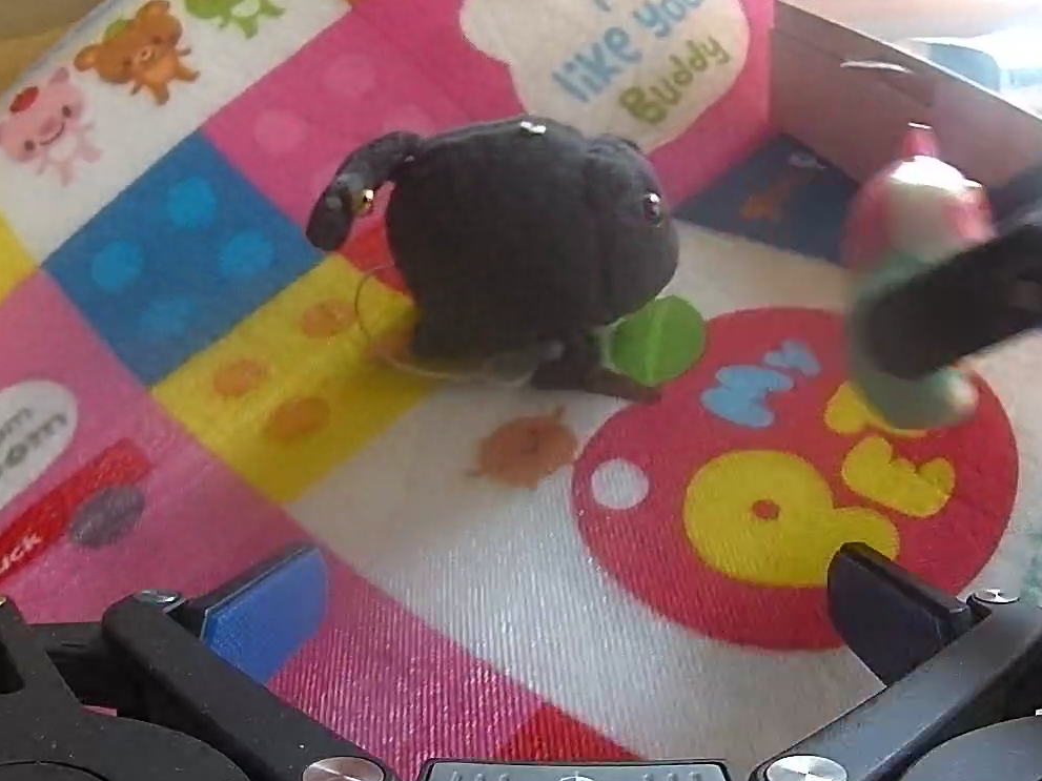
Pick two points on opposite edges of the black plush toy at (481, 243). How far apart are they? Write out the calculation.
Actual span ≈ 10.9 cm
Edges: (310, 216), (673, 274)
Span in the image = √((673 - 310)² + (274 - 216)²) = 368 px
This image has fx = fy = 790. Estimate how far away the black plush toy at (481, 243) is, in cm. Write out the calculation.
Distance from the camera = focal length · actual span / span in the image = 790 · 10.9 / 368 = 23.4 cm
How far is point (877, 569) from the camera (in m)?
0.119
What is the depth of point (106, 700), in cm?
8.3
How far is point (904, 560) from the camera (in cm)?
17.4
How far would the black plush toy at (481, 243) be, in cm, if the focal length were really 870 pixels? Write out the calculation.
Distance from the camera = focal length · actual span / span in the image = 870 · 10.9 / 368 = 25.8 cm
